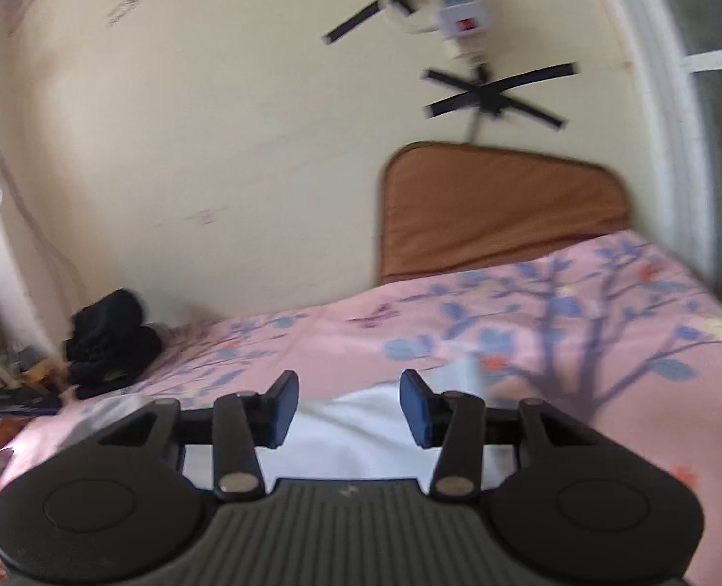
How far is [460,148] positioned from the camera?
47.2 centimetres

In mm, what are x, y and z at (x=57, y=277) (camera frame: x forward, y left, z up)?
(715, 803, 40)

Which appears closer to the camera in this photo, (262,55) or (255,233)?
(262,55)

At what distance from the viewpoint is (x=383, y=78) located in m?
0.466

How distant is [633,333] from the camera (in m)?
0.245

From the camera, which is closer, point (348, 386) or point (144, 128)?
point (348, 386)

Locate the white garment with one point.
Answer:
(355,433)

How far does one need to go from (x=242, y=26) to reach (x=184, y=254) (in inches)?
18.03

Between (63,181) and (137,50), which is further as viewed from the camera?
(63,181)

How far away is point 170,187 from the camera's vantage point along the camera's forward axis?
2.035 feet

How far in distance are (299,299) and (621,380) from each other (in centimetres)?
54.1

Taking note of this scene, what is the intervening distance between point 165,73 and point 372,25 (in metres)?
0.396

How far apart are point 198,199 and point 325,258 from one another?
27.1 cm

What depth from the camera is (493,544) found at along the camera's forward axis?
42 millimetres

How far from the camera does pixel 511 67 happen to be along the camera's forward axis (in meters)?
0.414

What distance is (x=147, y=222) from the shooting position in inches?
26.27

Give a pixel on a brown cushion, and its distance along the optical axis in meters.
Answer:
[496, 207], 0.488 meters

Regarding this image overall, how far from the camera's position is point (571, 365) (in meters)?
0.250

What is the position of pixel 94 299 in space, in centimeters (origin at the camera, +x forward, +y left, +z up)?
(81.1, 73.6, -1.9)
